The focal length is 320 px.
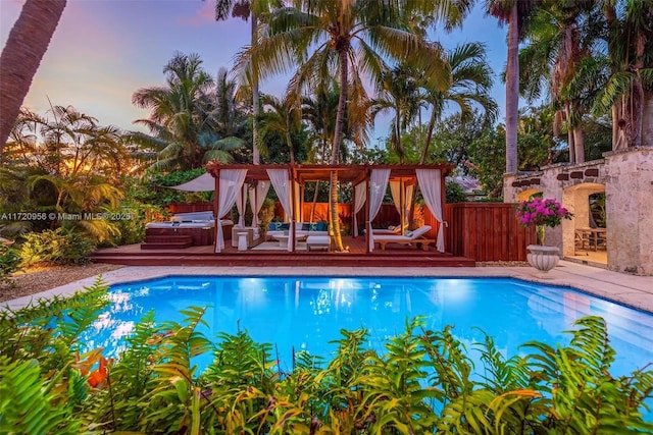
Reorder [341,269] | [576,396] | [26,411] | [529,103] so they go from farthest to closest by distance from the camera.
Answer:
[529,103]
[341,269]
[576,396]
[26,411]

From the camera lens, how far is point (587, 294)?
6133 millimetres

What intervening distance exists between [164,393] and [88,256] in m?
9.81

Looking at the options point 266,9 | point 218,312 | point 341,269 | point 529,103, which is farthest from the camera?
point 529,103

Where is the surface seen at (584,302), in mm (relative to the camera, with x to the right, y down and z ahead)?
(4627, 1521, 5809)

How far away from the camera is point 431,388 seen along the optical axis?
3.64 feet

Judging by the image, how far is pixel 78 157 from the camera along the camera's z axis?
28.0 feet

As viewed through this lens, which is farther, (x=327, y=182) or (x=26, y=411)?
(x=327, y=182)

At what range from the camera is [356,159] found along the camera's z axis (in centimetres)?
1923

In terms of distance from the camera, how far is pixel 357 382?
110 centimetres

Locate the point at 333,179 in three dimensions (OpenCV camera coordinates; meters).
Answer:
(0.20, -1.14, 9.73)

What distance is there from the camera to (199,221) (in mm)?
12273

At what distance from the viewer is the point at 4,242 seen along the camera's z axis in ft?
19.4

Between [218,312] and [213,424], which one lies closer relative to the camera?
[213,424]

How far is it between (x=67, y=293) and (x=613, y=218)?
11.7 m

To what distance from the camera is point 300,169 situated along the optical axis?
31.4ft

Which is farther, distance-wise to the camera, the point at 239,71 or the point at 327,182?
the point at 327,182

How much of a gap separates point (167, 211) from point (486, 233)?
12.9 m

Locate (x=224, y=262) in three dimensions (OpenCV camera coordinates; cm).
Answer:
(-277, 122, 881)

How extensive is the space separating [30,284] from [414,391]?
8.17 meters

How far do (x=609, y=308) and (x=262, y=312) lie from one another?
19.1 feet

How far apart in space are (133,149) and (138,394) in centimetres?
2188

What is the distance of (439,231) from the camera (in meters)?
9.48
